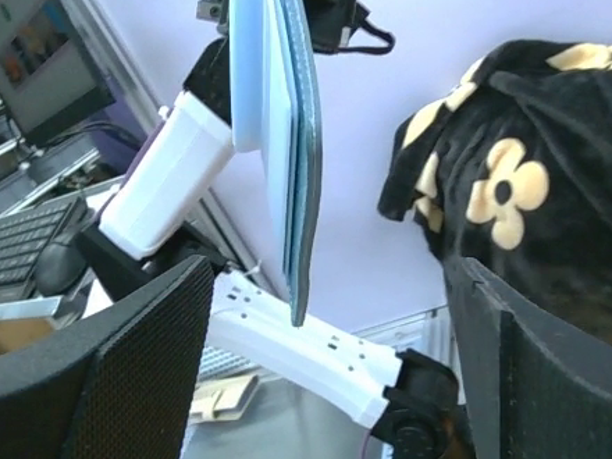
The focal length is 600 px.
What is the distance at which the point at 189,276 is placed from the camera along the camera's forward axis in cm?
13.3

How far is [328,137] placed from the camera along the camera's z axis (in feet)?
2.596

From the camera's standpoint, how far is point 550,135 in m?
0.570

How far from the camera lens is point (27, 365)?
0.277 ft

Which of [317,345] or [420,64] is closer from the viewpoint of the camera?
[317,345]

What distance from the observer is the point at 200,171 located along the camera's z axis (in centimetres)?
47.5

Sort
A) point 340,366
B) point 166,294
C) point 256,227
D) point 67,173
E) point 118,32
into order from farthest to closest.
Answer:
point 67,173
point 256,227
point 118,32
point 340,366
point 166,294

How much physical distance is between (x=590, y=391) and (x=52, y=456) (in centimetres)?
6.4

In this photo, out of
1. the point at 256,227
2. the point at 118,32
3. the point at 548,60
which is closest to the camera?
the point at 548,60

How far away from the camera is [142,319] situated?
105mm

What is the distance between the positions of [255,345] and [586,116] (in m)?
0.382

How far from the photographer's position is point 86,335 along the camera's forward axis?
97 millimetres

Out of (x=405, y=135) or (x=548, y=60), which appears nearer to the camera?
(x=548, y=60)

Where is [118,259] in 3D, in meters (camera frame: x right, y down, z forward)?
(-0.161, 0.025, 0.536)

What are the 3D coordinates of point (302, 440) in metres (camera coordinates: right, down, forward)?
(-0.002, 0.274, 0.801)

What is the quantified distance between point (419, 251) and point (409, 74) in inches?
10.13

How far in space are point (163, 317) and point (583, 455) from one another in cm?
7.6

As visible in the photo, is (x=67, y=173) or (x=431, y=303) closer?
(x=431, y=303)

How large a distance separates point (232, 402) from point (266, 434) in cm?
9.2

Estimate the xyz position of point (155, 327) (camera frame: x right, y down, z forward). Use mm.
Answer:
(-27, 17, 111)

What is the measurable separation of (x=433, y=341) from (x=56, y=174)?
13.505ft

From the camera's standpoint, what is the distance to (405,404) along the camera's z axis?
533mm

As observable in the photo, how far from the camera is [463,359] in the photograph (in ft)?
0.444
